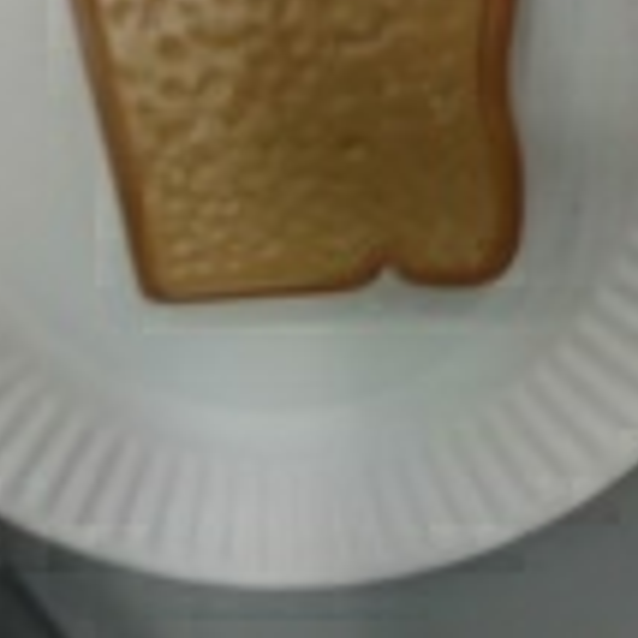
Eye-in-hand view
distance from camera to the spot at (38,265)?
Roughly 8.5 inches.
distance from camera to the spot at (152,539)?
Roughly 8.9 inches.
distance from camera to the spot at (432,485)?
Roughly 8.5 inches.
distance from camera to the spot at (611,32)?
Roughly 7.0 inches.
